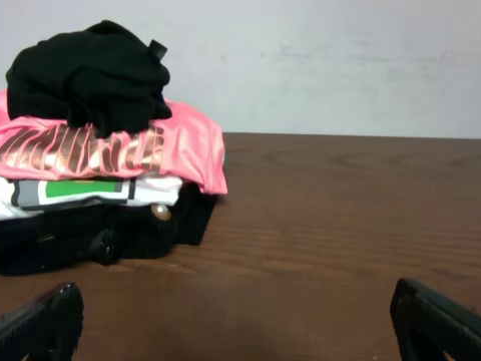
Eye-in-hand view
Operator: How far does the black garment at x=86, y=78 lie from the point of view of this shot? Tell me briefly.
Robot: From where the picture was taken, the black garment at x=86, y=78 is about 29.3 cm away.
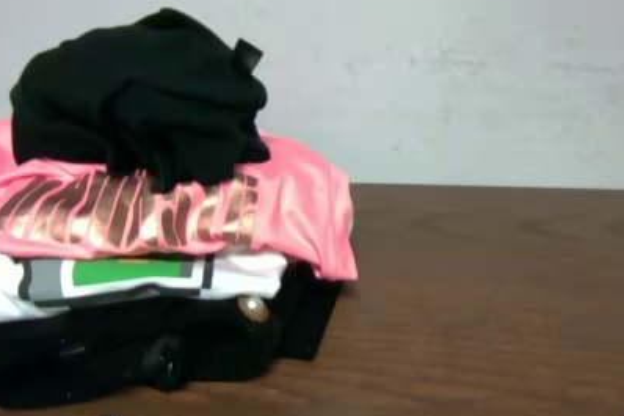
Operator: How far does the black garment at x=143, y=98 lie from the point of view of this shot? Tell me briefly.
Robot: From where the picture was taken, the black garment at x=143, y=98 is about 29.5 cm away.
